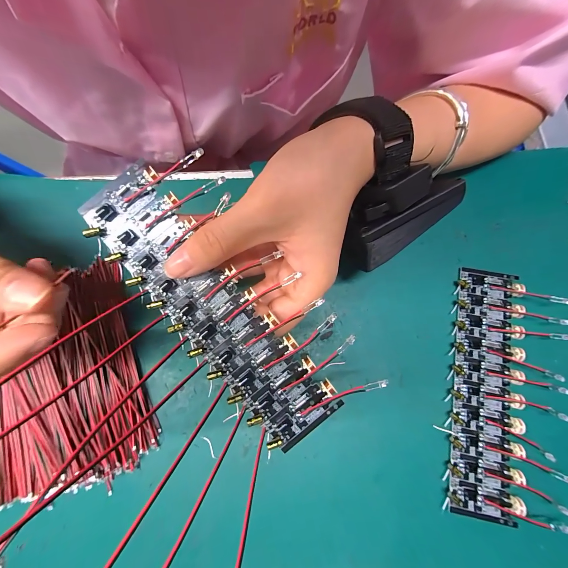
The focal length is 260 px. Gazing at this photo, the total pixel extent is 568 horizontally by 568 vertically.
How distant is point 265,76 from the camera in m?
0.170

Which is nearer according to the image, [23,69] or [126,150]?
[23,69]

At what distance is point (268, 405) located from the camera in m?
0.138

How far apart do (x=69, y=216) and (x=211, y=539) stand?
25.1cm

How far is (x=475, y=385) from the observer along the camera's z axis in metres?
0.182

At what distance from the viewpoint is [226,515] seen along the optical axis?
16.5cm

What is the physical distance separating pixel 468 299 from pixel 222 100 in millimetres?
229

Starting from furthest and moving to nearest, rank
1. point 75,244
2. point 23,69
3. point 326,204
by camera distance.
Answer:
point 75,244
point 23,69
point 326,204

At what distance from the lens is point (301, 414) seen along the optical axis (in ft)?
0.455

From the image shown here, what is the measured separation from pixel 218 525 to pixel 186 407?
74 millimetres

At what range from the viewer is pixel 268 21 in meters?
0.140

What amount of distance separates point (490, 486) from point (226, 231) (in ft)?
0.747

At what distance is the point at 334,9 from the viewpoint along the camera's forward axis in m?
0.150

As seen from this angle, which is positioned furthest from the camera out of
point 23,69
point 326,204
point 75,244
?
point 75,244

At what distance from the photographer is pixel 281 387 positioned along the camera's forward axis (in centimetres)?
13.8

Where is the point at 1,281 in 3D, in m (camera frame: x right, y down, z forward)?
(-0.108, -0.001, 0.100)

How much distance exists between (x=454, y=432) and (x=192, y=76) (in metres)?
0.298

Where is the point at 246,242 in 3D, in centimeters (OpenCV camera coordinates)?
(-1.8, -1.9, 12.1)

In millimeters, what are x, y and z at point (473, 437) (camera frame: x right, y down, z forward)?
(128, 103, 175)

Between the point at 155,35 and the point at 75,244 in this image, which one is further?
the point at 75,244

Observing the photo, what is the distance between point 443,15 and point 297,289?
18.0cm

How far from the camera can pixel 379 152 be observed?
0.420 feet

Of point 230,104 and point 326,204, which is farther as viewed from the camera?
point 230,104
